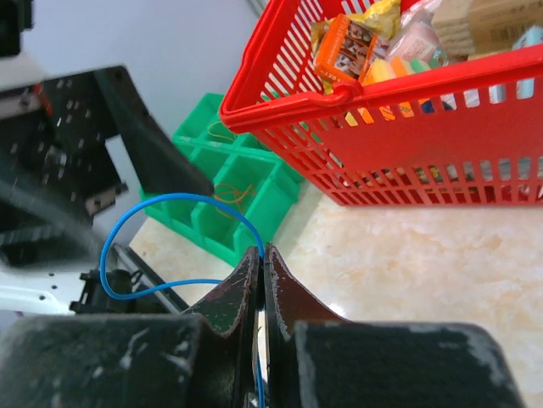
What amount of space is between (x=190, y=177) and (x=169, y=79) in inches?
26.43

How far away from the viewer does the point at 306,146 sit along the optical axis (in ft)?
1.186

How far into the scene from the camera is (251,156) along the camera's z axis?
55.7cm

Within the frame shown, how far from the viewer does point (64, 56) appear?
26.09 inches

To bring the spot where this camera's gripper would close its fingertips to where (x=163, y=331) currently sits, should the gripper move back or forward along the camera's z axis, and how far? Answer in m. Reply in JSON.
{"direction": "back", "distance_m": 0.116}

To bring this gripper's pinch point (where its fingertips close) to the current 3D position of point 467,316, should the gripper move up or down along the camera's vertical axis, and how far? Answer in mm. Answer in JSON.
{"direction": "down", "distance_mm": 94}

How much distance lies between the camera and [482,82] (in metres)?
0.212

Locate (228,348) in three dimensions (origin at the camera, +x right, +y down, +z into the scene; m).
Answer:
(-0.006, 0.019, 0.044)

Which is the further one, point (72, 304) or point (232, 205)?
point (232, 205)

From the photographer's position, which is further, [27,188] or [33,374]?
[27,188]

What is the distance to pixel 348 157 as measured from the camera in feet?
1.175

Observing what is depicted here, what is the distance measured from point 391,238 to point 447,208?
0.077 m

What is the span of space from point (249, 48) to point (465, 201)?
30.7 cm

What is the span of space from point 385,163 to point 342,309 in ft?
0.632

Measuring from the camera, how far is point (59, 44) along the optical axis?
0.653 meters

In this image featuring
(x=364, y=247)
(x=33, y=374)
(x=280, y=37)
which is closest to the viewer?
(x=33, y=374)

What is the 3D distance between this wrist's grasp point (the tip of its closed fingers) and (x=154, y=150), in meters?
0.137

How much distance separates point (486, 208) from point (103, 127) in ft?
1.336

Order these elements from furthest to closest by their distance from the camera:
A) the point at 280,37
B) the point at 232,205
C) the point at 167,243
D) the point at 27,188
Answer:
the point at 167,243 → the point at 232,205 → the point at 280,37 → the point at 27,188

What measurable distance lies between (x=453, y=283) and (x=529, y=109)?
0.668 ft

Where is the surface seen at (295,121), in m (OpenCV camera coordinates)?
(0.022, -0.077, 0.303)

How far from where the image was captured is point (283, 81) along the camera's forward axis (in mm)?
415

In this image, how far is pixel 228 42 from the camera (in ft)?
2.900

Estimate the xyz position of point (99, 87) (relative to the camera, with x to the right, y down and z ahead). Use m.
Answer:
(-0.125, -0.087, 0.240)

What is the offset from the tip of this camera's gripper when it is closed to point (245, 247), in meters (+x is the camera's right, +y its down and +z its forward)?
(-0.035, 0.040, 0.346)

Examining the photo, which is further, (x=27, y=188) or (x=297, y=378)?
(x=27, y=188)

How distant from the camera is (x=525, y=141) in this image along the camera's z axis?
265 mm
